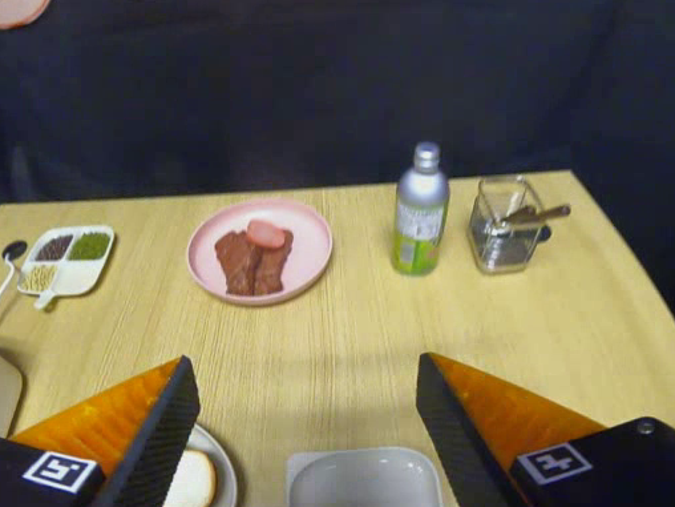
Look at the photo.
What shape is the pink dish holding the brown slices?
Round
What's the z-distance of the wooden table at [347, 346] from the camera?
~49.8 cm.
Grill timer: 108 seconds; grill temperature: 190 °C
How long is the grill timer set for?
108 seconds
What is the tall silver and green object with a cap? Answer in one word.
Bottle
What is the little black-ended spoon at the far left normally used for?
Scooping or stirring food
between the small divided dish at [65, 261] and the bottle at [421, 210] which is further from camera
The small divided dish.
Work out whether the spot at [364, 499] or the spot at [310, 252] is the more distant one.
The spot at [310, 252].
